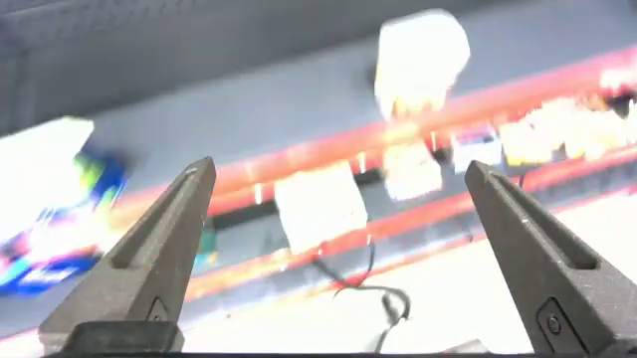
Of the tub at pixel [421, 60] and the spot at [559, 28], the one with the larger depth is the spot at [559, 28].
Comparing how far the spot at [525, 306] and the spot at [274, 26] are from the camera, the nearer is the spot at [525, 306].
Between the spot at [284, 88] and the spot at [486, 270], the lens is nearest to the spot at [284, 88].
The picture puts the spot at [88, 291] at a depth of 0.065 meters.
